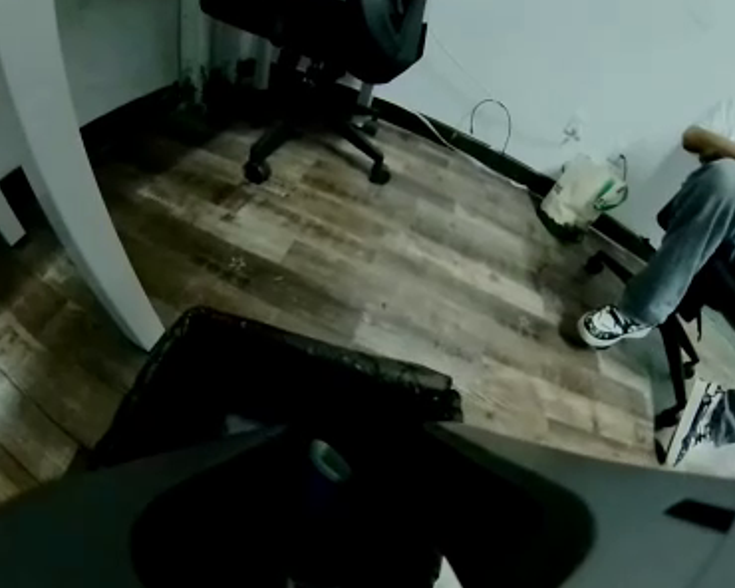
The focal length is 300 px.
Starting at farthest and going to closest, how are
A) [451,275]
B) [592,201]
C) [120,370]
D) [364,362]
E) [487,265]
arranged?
[592,201] → [487,265] → [451,275] → [120,370] → [364,362]

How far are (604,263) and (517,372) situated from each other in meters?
0.735

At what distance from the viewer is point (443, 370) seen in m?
0.632

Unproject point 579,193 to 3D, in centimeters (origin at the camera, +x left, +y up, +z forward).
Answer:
(-85.7, 39.9, 102.9)

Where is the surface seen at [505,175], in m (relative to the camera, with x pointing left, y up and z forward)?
(-0.680, 0.577, 1.334)

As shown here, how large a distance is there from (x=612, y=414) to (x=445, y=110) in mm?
1335

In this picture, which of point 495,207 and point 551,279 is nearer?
point 551,279

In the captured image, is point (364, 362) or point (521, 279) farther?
point (521, 279)

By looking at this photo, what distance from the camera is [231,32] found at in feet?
2.935

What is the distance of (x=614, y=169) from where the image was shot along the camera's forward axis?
1129 millimetres

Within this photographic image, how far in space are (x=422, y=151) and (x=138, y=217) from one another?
3.600 feet

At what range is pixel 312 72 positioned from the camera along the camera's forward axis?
0.657m

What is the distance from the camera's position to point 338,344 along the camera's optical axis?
0.602 meters

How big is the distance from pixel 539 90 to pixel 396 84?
0.628 m

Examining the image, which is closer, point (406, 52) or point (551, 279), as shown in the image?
point (406, 52)

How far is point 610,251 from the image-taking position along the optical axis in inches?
50.54

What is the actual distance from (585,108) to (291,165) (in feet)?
4.114

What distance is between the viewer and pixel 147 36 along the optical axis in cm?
63.6

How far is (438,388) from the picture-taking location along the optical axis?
26.3 centimetres

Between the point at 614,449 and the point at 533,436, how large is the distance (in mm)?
308

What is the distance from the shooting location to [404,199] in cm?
95.9

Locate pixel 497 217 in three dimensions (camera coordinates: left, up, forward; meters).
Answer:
(-0.503, 0.293, 1.083)

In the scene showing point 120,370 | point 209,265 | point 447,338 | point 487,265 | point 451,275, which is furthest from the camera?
point 487,265
